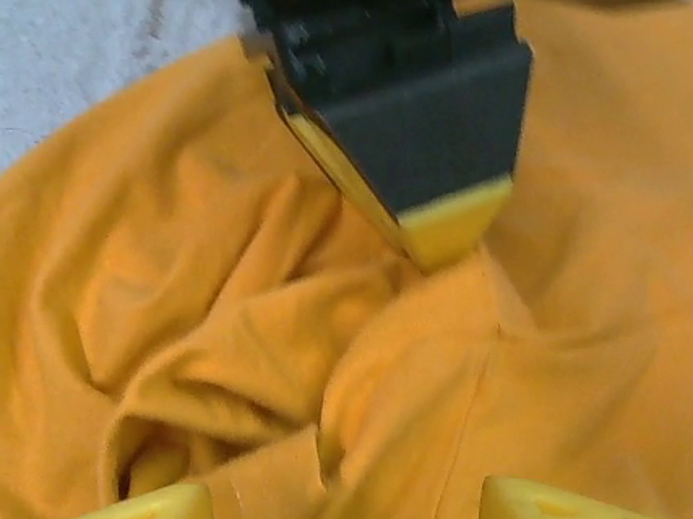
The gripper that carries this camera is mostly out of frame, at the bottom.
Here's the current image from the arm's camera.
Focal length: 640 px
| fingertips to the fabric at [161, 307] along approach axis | 0.10 meters. |
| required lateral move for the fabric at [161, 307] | Left. |
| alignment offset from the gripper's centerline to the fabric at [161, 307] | Left 0.06 meters; down 0.02 meters. |
